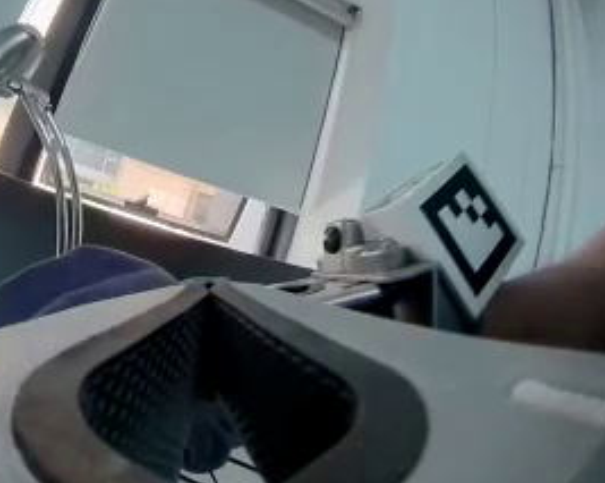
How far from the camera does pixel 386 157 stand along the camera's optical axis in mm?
857

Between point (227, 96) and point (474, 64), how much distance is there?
0.836 metres

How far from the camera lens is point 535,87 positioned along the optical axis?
1.264m

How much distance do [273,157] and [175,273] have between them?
0.452m

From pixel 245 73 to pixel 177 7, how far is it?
0.834ft

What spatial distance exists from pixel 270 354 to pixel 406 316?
0.296ft

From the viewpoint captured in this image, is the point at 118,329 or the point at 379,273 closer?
the point at 118,329

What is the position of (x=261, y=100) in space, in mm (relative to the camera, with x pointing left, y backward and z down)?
(99, -843, -364)

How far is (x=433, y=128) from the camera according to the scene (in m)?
0.941

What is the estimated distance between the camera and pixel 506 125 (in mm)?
1154

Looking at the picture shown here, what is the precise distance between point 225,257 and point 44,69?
622 mm

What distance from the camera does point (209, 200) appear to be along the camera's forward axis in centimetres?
115.1

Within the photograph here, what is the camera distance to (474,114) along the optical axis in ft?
3.413

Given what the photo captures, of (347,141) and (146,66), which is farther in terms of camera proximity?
(347,141)

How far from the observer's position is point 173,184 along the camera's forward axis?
1072 mm

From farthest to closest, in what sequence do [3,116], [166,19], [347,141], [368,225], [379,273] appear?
[347,141] → [166,19] → [3,116] → [368,225] → [379,273]

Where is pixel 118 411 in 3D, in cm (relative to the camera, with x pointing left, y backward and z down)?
(3.8, -7.3, 4.1)

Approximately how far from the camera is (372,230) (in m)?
0.199

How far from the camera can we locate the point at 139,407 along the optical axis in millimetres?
81

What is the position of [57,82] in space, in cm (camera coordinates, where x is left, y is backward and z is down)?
(57.2, -60.5, -34.2)

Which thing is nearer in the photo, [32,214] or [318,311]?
[318,311]

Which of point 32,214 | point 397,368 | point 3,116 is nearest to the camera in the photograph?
point 397,368

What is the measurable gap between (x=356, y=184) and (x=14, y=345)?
0.828 metres
